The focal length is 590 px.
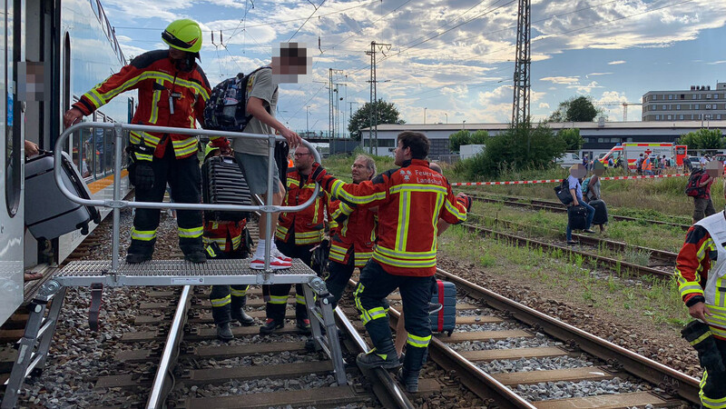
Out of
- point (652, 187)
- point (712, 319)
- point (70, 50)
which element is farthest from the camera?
point (652, 187)

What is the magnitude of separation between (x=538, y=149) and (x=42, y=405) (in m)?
28.1

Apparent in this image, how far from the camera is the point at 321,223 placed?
248 inches

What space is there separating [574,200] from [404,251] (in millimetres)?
9480

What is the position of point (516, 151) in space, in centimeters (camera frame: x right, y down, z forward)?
(780, -269, 3003)

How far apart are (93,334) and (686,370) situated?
5.92m

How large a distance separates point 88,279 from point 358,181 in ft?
8.47

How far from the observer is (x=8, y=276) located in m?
4.11

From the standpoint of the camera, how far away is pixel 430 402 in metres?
4.72

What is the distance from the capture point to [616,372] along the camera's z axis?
561cm

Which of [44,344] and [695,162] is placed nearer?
[44,344]

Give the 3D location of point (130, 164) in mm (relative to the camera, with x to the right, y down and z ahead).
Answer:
(-1955, -331, 4973)

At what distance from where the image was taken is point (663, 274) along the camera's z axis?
978 centimetres

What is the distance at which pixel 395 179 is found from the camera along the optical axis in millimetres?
4805

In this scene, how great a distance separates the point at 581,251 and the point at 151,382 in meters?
9.87

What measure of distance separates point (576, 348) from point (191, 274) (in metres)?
4.07

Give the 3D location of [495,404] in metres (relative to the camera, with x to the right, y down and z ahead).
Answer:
(1.05, 1.58, 4.71)

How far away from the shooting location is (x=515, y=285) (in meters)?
9.23

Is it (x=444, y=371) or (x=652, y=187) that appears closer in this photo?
(x=444, y=371)

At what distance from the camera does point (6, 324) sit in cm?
610

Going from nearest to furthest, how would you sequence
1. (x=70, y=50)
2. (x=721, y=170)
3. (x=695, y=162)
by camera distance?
1. (x=70, y=50)
2. (x=721, y=170)
3. (x=695, y=162)

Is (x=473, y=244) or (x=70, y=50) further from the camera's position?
(x=473, y=244)

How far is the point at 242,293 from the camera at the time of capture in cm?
639
